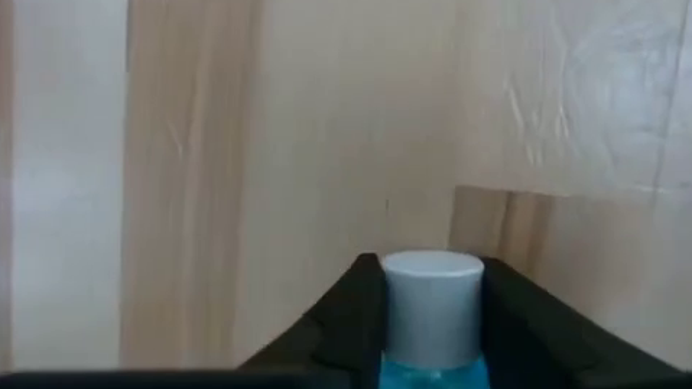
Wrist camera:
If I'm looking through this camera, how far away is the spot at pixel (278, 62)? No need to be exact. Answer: Approximately 12 cm
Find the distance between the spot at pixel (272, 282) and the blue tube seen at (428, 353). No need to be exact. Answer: Approximately 5 cm
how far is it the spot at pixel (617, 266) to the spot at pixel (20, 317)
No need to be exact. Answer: Approximately 16 cm
